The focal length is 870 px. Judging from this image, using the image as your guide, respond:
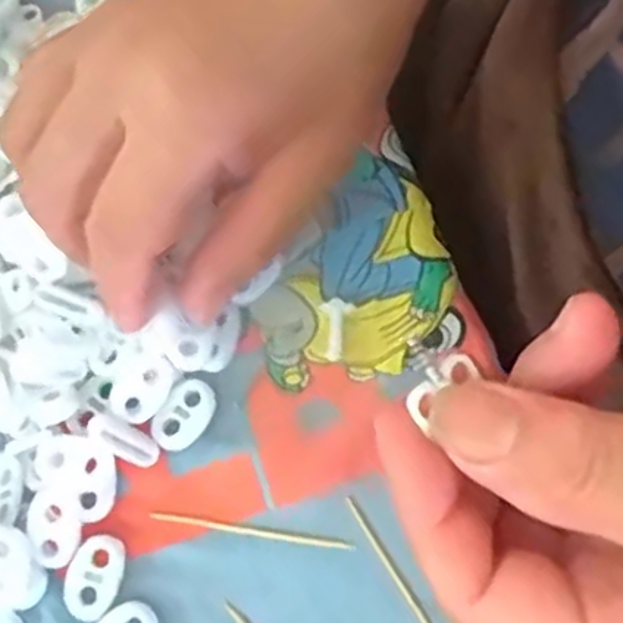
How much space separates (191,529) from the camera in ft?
0.842

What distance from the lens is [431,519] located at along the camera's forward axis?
177 mm

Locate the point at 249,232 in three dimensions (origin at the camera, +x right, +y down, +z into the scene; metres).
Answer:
(-0.017, -0.022, 0.237)

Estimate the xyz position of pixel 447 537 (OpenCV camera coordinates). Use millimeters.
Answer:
(27, 44, 176)

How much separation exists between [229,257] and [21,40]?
0.393 feet

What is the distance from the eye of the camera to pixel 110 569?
0.823ft

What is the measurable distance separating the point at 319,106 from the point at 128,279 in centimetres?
6.7

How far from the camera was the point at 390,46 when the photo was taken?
230 mm

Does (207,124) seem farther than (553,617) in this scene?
Yes

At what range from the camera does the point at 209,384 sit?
0.265 metres

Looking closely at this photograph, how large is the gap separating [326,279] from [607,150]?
0.305 feet

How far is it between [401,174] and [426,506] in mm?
139

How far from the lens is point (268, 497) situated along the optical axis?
0.846 feet

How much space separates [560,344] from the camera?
18.6cm

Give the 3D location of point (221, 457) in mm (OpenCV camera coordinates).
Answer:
(-27, 42, 260)

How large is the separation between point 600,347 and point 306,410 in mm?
105

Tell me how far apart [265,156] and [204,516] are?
10.7cm

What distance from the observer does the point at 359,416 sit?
0.263 m

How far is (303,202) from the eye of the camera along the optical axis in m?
0.236
